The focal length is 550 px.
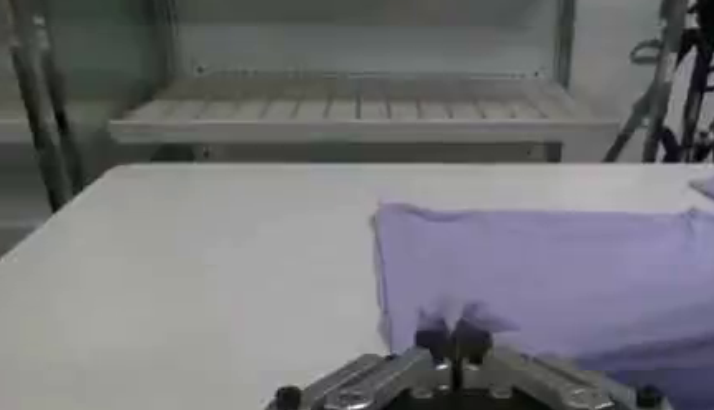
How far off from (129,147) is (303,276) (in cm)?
79.2

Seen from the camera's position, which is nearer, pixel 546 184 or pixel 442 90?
pixel 546 184

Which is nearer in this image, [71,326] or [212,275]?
[71,326]

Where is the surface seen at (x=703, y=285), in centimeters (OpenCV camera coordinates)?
(24.7, 5.7, 36.3)

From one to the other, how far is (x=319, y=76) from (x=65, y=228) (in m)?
0.88

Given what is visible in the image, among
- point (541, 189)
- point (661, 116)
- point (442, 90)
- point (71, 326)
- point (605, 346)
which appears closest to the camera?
point (605, 346)

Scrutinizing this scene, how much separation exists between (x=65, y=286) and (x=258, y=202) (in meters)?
0.17

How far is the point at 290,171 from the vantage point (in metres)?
0.59

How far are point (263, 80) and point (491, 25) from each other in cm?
53.9

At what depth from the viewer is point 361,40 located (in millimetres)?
1271

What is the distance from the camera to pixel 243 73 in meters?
1.30

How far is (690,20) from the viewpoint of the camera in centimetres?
107.1

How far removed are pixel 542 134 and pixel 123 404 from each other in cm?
84.8

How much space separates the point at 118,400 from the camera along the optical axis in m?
0.29

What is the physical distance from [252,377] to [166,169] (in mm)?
346

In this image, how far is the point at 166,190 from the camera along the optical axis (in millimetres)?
545

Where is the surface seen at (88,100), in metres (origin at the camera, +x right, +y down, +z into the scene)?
(-0.435, -0.172, 0.941)

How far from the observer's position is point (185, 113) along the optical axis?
1.03 metres

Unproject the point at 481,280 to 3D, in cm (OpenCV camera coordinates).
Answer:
(9.0, 5.4, 38.4)

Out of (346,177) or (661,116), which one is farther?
(661,116)

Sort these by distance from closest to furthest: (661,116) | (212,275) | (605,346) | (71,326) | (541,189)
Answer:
1. (605,346)
2. (71,326)
3. (212,275)
4. (541,189)
5. (661,116)

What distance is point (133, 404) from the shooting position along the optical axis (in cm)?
29.2

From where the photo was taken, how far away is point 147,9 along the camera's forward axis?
1.19 meters
